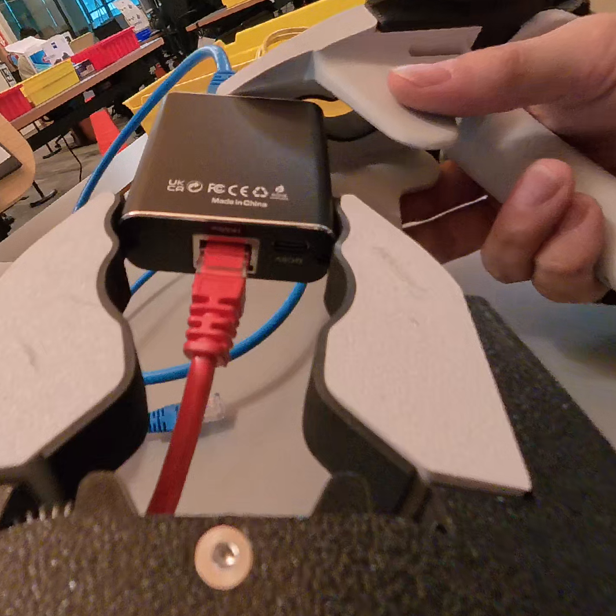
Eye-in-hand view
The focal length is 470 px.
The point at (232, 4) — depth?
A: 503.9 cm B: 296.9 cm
B

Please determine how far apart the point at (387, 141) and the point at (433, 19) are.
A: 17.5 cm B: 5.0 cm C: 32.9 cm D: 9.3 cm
B

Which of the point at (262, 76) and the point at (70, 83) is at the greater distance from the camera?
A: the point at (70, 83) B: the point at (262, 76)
A

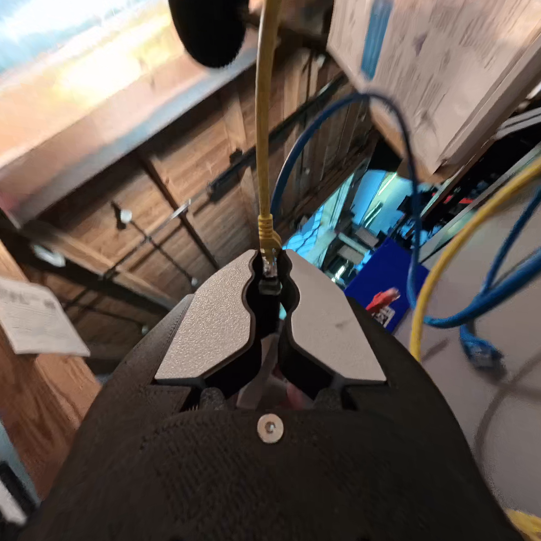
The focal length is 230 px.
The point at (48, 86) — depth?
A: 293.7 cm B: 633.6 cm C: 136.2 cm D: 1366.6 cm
C

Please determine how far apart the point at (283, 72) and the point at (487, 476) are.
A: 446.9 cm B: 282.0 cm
A

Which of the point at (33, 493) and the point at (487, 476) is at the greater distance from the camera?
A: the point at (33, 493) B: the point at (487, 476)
A

